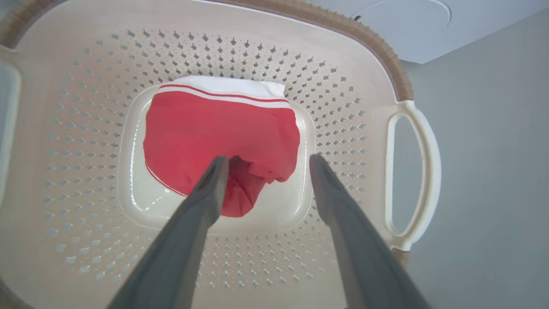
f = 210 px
- Identify the one closer to the camera: the basket at pixel (364, 34) or the red garment at pixel (214, 128).
- the basket
- Give me the depth of the spot at pixel (304, 255). Round it.
- 9 in
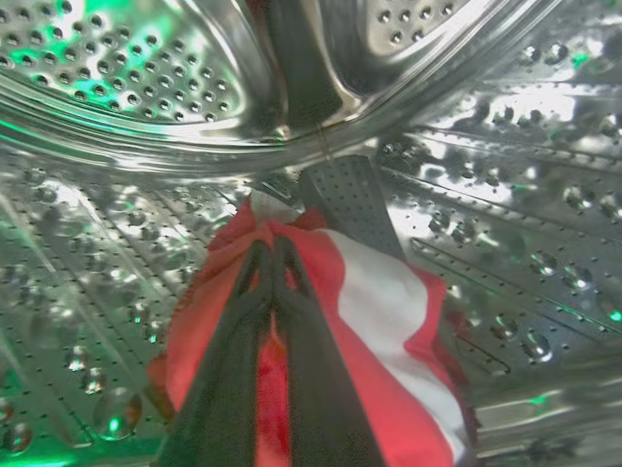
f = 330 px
- Identify the one closer to the camera: the spot at pixel (284, 76) or the spot at pixel (311, 8).
- the spot at pixel (311, 8)
- Give me the depth of the spot at pixel (364, 90). Round it.
- 12 in
